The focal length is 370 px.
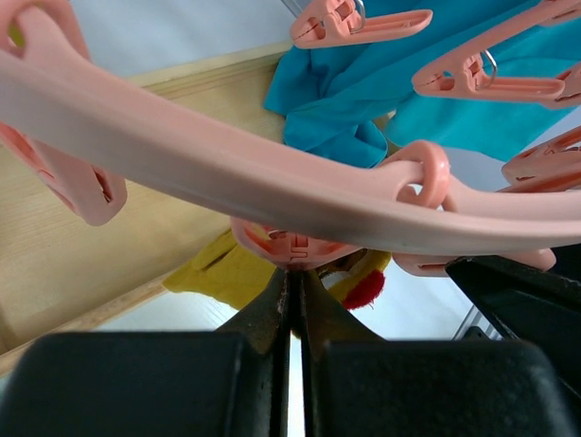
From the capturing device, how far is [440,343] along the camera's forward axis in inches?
1.33

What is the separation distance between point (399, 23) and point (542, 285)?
10.1 centimetres

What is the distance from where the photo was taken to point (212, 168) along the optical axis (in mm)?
44

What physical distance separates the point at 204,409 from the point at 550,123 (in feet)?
1.296

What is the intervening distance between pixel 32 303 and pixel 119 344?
0.421 m

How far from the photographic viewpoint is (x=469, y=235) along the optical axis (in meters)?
0.054

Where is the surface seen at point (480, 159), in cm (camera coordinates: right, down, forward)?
(31.8, -9.9, 61.3)

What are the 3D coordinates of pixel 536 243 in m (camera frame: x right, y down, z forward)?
(0.042, 0.004, 0.062)

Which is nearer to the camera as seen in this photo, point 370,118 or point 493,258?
point 493,258

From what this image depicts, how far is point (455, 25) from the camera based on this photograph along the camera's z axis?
310mm

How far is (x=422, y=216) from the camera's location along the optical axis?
0.050m

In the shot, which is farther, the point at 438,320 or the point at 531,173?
the point at 438,320

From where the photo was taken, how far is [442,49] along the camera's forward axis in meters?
0.301

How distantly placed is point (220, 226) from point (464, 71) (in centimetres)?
35.7

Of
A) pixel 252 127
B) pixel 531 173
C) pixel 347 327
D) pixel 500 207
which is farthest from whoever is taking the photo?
pixel 252 127

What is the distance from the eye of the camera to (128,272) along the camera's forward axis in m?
0.410

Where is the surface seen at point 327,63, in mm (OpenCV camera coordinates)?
(52, -214, 513)

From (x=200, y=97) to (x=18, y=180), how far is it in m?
0.232

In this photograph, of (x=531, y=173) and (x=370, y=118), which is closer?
(x=531, y=173)

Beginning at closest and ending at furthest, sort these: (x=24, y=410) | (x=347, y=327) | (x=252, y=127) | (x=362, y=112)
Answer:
1. (x=24, y=410)
2. (x=347, y=327)
3. (x=362, y=112)
4. (x=252, y=127)

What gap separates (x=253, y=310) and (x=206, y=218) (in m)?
0.377

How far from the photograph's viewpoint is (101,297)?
0.394m

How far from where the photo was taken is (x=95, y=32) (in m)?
0.474
